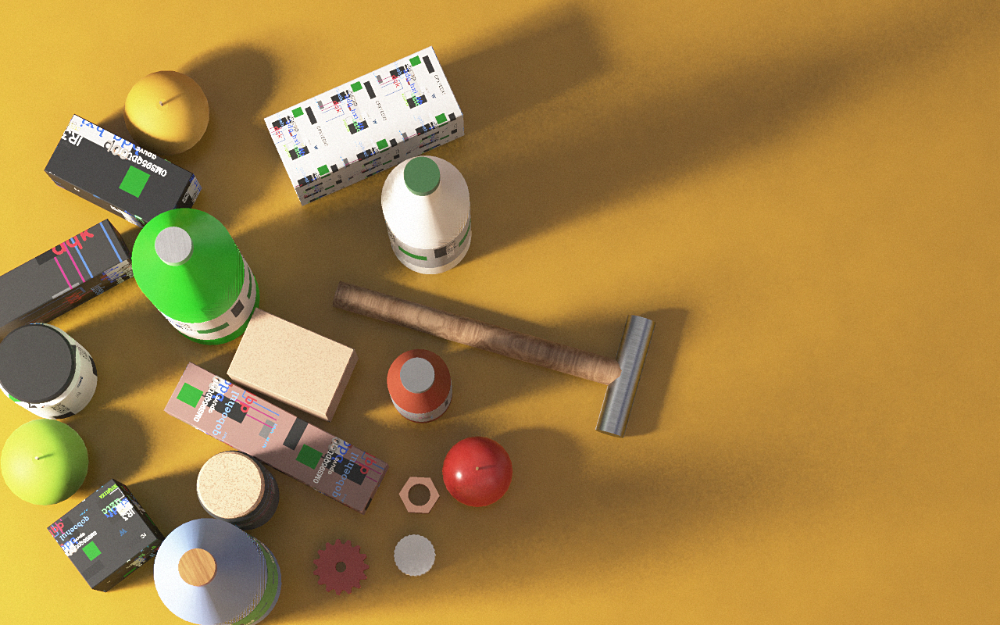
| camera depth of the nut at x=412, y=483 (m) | 2.53 |
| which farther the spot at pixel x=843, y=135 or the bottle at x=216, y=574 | spot at pixel x=843, y=135 |
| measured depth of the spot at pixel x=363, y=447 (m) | 2.55 |
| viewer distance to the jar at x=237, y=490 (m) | 2.39 |
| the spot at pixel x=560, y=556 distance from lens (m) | 2.53 |
